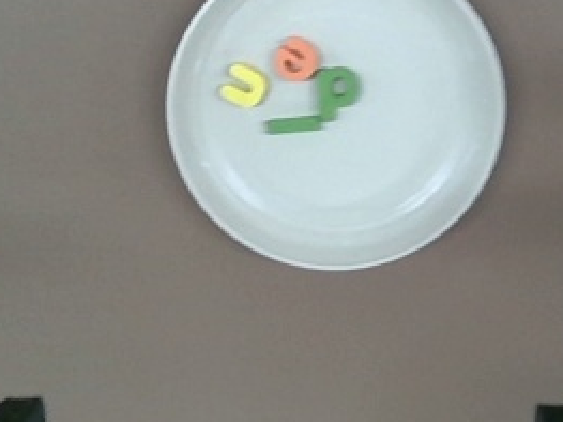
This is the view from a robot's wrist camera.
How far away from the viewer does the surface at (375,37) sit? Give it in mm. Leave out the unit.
486
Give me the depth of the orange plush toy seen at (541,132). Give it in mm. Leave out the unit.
Not in view.
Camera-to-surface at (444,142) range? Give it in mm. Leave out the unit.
503
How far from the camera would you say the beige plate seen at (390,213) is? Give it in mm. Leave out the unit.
521
